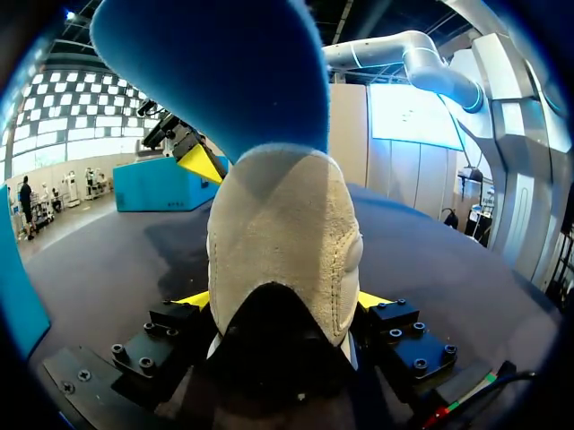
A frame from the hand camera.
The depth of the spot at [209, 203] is 51 centimetres.
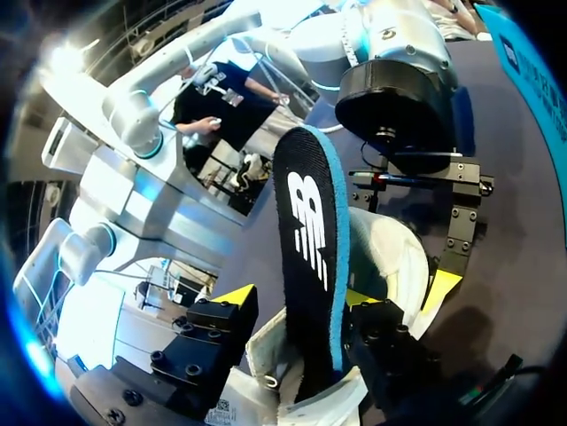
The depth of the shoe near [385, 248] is 9 centimetres.
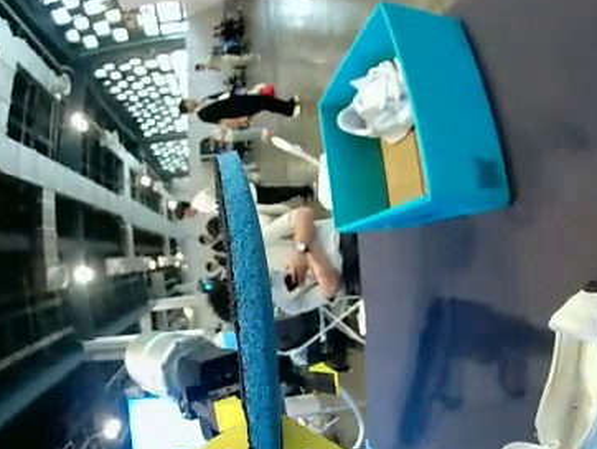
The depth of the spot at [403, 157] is 69 centimetres.
